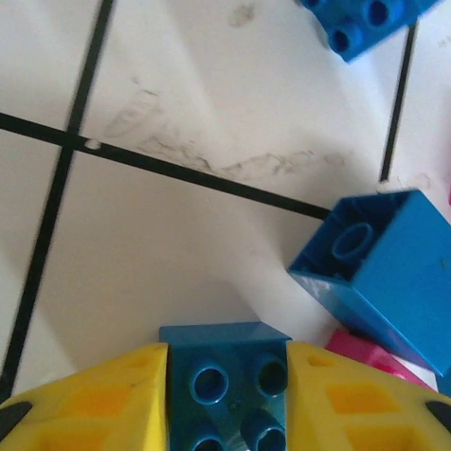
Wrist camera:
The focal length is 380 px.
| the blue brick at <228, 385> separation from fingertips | 1 centimetre. |
